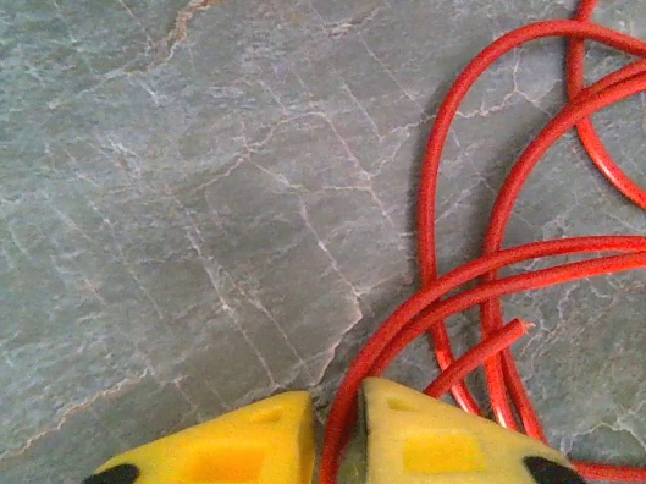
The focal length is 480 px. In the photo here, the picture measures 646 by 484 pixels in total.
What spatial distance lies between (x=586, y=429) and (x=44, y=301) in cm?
11.5

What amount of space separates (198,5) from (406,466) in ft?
0.280

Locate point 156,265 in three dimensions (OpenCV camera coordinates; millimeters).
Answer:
(-30, 4, 88)

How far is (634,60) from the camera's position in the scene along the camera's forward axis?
10.9cm

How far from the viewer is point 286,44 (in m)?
0.093

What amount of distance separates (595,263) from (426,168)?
3.8cm

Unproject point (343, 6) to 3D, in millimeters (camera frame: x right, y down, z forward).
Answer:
(4, -47, 95)

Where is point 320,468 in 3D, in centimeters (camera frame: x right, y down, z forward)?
(0.0, 4.3, 9.2)

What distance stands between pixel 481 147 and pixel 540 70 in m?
0.023

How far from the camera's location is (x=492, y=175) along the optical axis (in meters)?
0.102

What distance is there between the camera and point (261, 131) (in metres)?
0.092

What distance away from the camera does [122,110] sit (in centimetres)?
8.7

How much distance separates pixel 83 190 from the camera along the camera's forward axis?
0.086m

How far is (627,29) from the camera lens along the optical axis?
109 mm

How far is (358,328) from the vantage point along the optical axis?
97 millimetres

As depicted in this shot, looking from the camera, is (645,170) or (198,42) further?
(645,170)

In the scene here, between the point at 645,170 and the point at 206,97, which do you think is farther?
the point at 645,170

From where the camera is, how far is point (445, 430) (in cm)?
7.1

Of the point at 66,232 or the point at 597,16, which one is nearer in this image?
the point at 66,232

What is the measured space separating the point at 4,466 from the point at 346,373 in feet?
0.202
